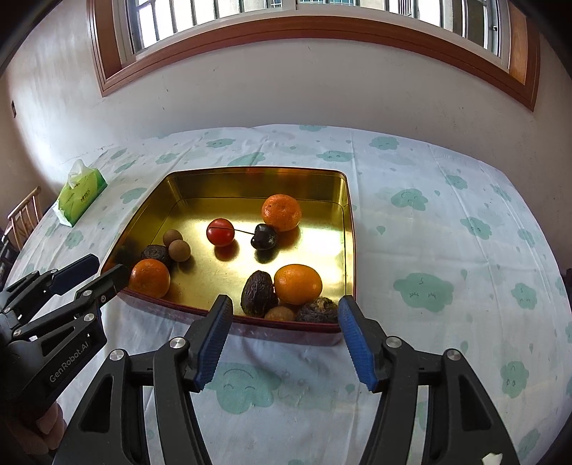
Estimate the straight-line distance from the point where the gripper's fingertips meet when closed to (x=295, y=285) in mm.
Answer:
43

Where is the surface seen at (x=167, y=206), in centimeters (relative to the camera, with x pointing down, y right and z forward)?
(-5.1, -16.5, 27.5)

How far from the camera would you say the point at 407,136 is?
48.4 centimetres

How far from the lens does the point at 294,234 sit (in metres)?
0.24

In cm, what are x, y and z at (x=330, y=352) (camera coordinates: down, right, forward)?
(8.9, 3.7, 16.0)

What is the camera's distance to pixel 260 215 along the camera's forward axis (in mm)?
266

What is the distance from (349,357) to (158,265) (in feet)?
0.62

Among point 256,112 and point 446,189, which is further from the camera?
point 256,112

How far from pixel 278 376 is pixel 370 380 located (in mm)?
111

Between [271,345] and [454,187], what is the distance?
14.85 inches

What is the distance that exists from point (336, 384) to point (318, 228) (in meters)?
0.17

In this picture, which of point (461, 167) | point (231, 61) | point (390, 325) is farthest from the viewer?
point (231, 61)

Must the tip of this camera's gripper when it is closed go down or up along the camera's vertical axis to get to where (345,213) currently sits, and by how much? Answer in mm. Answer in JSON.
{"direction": "up", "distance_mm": 69}

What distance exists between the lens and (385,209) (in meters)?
0.26

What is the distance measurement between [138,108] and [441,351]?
1.01 m

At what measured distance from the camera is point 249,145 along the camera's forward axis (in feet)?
1.30

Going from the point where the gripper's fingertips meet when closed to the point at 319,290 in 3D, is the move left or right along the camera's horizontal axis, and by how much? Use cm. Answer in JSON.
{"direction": "right", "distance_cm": 2.7}

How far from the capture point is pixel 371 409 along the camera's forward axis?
0.12 meters

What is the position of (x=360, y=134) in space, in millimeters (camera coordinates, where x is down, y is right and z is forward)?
(-229, 160, 406)

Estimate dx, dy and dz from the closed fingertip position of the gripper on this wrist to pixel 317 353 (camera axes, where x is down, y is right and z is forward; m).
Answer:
(0.053, 0.025, 0.032)

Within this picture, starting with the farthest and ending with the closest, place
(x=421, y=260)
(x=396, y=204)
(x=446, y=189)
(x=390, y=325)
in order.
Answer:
1. (x=446, y=189)
2. (x=396, y=204)
3. (x=421, y=260)
4. (x=390, y=325)

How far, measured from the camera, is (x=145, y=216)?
9.12 inches

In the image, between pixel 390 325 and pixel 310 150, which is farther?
pixel 310 150

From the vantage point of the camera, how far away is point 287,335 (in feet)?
0.57

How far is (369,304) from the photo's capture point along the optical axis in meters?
0.18

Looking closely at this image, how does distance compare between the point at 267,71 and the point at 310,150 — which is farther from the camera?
the point at 267,71

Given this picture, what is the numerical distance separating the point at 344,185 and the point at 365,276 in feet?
0.32
